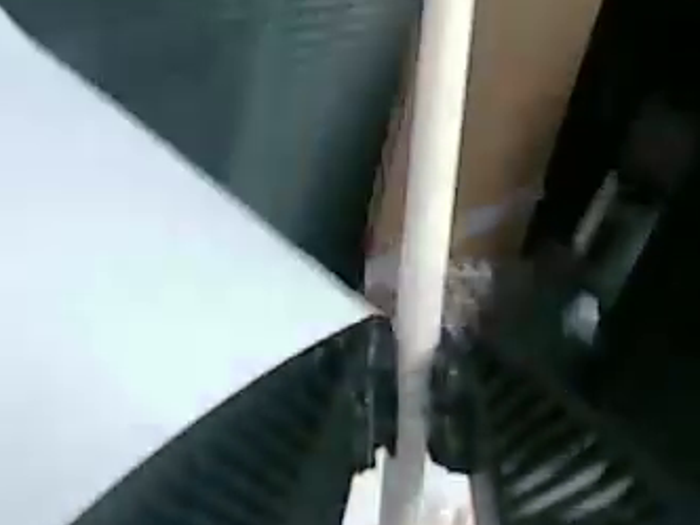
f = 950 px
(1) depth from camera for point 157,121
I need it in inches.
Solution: I'd say 39.7 in.
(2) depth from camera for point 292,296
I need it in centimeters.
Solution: Approximately 51.2 cm.
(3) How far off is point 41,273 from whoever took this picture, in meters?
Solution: 0.479 m.
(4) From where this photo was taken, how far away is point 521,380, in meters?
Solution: Around 0.121 m.
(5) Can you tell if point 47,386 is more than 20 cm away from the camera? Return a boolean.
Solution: True
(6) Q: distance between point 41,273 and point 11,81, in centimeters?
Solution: My estimate is 17.2 cm.
